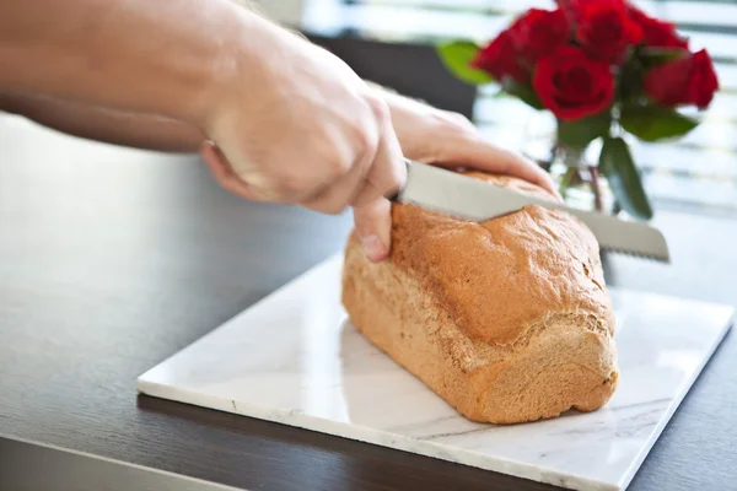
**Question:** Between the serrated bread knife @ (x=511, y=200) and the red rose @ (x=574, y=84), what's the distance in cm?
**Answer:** 25.4 centimeters

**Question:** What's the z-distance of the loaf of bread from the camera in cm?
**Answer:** 93.9 centimeters

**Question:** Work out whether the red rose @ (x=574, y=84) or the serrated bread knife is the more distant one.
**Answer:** the red rose

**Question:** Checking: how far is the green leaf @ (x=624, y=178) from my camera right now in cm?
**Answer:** 127.3 centimeters

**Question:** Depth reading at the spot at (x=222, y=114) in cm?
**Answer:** 83.1 centimeters

